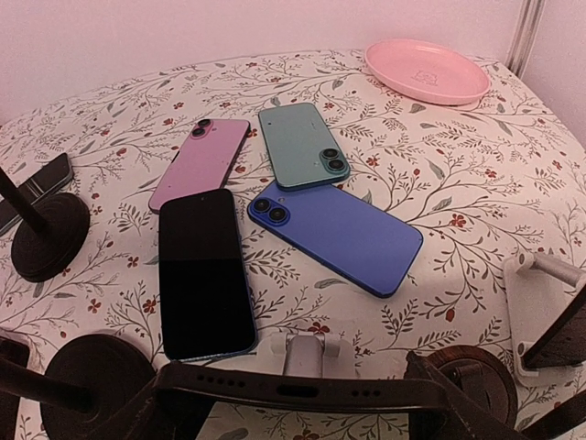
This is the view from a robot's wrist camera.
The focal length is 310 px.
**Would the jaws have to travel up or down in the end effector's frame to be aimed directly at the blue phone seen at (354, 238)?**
For pointing at the blue phone seen at (354, 238), the required vertical shift in gripper coordinates is down.

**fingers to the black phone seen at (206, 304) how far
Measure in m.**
My estimate: 0.141 m.

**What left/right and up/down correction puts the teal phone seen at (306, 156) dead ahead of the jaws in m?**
Slide 0.012 m to the right and 0.014 m up.

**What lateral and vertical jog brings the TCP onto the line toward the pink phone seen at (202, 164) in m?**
Shift 0.095 m to the left and 0.005 m up.

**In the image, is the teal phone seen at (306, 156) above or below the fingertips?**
In the image, the teal phone seen at (306, 156) is above the fingertips.

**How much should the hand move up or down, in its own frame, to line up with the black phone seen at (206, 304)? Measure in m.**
The gripper's vertical error to the black phone seen at (206, 304), expressed in its own frame, is 0.063 m down.

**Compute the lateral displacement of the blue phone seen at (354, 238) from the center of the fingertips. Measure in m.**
I'd say 0.049 m to the right.

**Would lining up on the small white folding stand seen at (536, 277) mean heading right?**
Yes

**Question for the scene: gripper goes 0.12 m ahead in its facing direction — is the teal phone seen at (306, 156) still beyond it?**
Yes

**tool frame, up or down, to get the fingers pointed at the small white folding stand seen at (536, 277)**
To aim directly at the small white folding stand seen at (536, 277), the end effector must shift, in its own frame, down.

